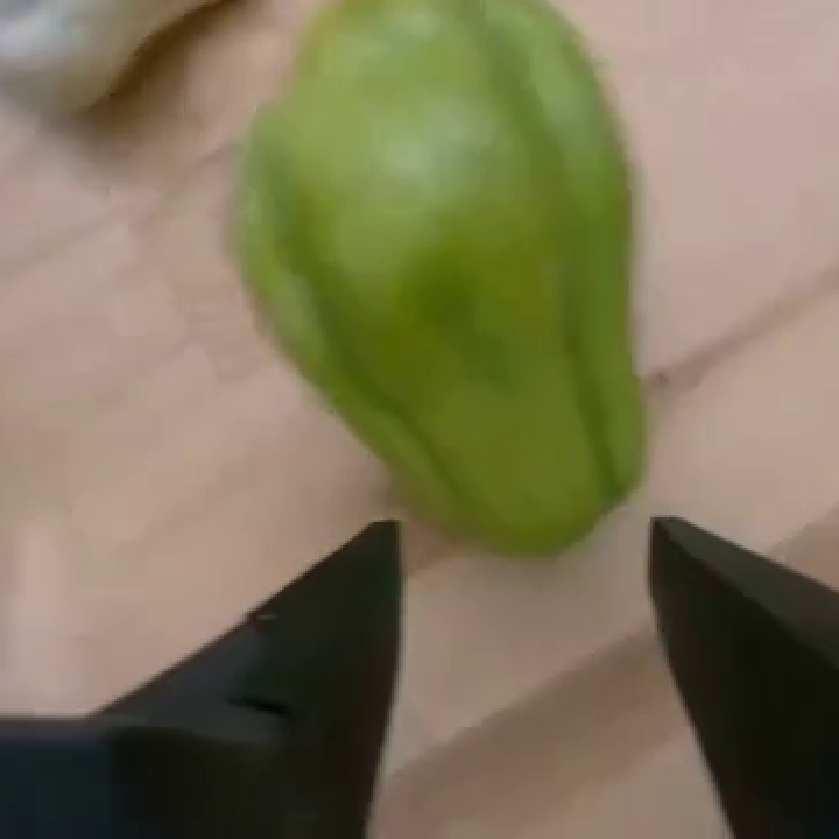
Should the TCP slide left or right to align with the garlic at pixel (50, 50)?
left
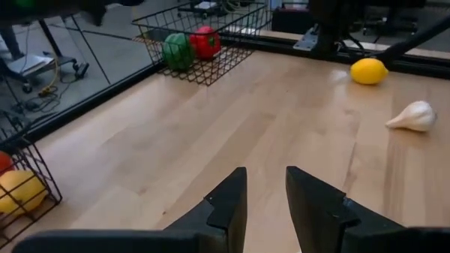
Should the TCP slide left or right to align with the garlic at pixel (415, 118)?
right
